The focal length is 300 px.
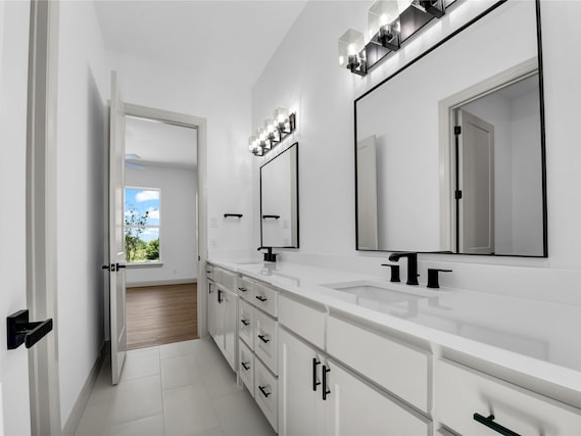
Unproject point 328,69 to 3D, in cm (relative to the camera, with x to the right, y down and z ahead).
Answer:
(27, -103, 208)

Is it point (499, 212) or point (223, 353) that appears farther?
point (223, 353)

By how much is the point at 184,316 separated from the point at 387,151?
3.60m

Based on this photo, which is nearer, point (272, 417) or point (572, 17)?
point (572, 17)

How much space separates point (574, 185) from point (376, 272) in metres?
0.90

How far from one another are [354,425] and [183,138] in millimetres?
4990

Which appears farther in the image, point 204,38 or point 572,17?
point 204,38

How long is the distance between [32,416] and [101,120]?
2.45 m

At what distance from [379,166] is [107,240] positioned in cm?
256

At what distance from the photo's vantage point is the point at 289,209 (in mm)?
2589

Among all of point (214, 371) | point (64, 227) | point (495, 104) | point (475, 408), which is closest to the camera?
point (475, 408)

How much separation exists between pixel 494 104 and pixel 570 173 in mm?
361

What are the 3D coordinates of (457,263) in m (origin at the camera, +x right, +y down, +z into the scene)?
(0.67, 0.18, 1.17)

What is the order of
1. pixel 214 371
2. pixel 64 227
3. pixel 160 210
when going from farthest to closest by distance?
pixel 160 210 > pixel 214 371 > pixel 64 227

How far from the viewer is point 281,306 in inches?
55.7

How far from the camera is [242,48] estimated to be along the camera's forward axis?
287 cm

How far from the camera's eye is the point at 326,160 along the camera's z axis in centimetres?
210

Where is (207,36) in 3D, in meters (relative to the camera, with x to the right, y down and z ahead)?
(-0.74, -1.62, 2.69)

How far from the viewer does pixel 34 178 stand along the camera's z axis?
1.09 m

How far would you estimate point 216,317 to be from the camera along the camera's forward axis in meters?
2.67

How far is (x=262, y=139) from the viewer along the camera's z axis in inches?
118

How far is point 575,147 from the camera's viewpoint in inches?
33.6

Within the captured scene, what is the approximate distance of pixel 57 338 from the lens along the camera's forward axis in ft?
4.32
